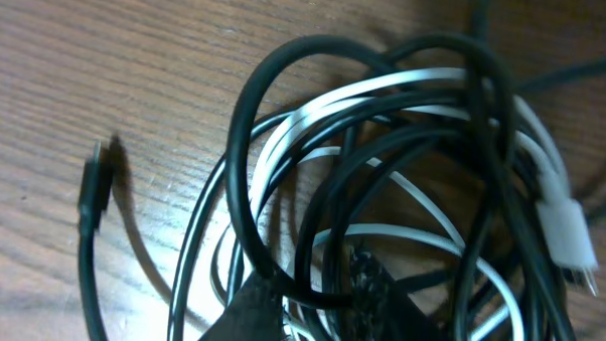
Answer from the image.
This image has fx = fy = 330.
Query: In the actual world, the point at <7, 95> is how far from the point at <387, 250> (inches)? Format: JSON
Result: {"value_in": 6}
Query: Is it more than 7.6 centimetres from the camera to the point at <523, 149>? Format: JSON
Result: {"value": true}
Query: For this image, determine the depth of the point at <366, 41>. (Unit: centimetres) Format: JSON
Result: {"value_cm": 11}
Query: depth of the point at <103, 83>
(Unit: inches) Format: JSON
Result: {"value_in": 5}
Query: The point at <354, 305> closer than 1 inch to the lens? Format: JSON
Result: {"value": false}
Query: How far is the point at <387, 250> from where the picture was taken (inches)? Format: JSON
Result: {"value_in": 5}
